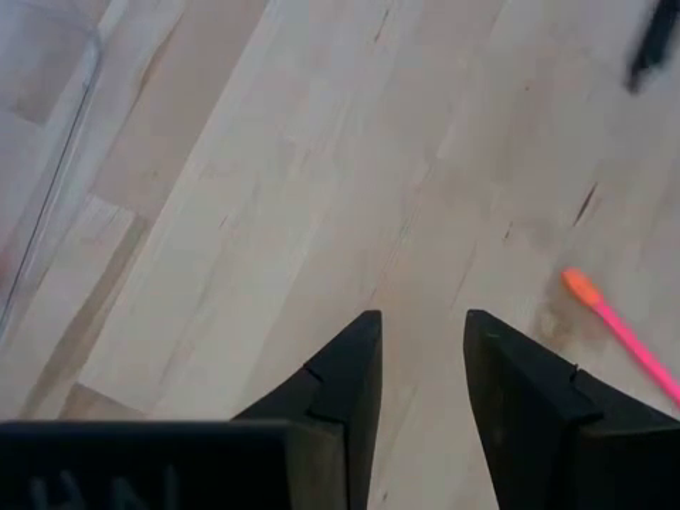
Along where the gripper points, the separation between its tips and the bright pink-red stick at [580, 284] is 0.165 metres.
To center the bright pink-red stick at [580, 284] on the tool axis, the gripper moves 0.113 metres right and 0.056 metres down.
